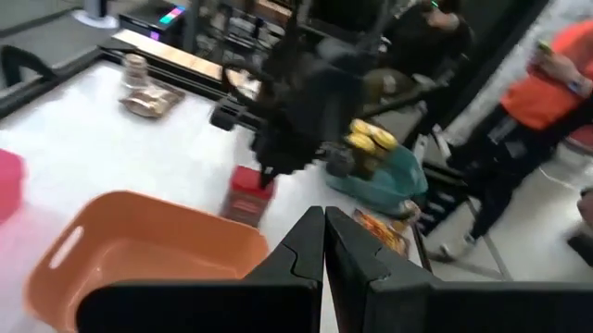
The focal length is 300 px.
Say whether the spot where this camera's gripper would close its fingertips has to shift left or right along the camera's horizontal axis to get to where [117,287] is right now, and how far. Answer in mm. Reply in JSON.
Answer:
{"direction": "left", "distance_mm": 31}

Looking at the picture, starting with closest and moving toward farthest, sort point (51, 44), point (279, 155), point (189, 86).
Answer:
point (279, 155), point (189, 86), point (51, 44)

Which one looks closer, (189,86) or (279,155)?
(279,155)

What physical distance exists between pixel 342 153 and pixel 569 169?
11.549 ft

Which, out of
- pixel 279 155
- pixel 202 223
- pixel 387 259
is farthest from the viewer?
pixel 202 223

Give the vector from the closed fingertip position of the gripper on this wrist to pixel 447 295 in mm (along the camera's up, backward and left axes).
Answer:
(4, 75, -7)

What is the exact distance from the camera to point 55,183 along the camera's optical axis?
40.3cm

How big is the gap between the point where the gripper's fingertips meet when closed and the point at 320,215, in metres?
0.01

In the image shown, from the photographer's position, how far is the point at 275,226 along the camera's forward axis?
0.49 metres

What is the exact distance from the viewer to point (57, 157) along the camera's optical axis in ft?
1.42

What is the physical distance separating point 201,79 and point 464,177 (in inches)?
29.39

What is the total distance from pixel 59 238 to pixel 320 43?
29.9cm

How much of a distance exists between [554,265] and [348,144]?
99.69 inches

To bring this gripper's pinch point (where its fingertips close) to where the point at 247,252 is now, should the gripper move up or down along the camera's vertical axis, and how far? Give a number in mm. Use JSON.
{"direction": "down", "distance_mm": 86}

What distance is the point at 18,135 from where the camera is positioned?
43.4 cm

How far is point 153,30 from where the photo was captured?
1.61 metres

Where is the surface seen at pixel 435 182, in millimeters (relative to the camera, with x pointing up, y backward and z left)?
(-36, -794, -365)

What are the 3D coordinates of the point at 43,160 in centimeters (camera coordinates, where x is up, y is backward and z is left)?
(1.2, -42.2, 36.3)

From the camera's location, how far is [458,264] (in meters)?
1.88

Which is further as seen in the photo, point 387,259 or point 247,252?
point 247,252

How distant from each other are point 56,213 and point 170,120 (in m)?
0.26

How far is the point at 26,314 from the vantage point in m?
0.29

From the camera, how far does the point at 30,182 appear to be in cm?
39.1

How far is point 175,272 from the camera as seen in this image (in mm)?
372

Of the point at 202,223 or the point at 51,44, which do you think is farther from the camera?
the point at 51,44

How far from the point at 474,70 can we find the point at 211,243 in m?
0.59

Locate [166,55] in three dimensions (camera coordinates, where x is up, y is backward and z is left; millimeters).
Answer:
(283, -743, 329)
